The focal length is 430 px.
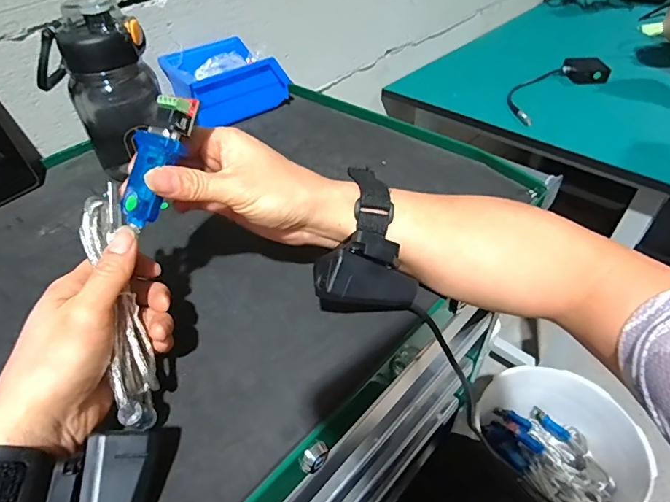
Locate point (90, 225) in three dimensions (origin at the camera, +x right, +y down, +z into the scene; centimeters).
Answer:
(-15.5, -1.6, 26.7)

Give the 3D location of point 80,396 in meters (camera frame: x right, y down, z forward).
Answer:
(-0.135, 0.077, 0.220)

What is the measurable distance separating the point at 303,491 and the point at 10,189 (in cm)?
66.3

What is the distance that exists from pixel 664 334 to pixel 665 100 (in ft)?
2.73

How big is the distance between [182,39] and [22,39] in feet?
0.62

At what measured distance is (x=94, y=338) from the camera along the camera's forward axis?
0.735 ft

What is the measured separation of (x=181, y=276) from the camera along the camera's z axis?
37.1cm

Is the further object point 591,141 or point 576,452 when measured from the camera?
point 576,452

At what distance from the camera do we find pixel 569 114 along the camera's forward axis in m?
0.86

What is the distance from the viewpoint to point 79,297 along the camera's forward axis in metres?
0.23

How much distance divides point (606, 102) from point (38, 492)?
3.423 feet

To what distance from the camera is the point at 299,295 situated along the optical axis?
0.35 m

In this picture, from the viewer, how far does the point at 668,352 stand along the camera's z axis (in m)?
0.27

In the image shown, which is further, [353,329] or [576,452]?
[576,452]

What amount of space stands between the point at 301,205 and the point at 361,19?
66.4 cm

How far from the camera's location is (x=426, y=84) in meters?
0.94

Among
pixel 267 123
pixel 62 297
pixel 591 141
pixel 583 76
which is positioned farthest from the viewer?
pixel 583 76

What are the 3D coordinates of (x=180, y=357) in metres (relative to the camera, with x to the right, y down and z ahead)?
(-0.114, 0.079, 0.310)

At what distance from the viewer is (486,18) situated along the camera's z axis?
114.8 centimetres

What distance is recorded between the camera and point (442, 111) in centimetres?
88.2

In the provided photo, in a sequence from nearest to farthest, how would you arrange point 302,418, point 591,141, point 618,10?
1. point 302,418
2. point 591,141
3. point 618,10

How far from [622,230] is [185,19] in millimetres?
804

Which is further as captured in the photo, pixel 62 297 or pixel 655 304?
pixel 655 304
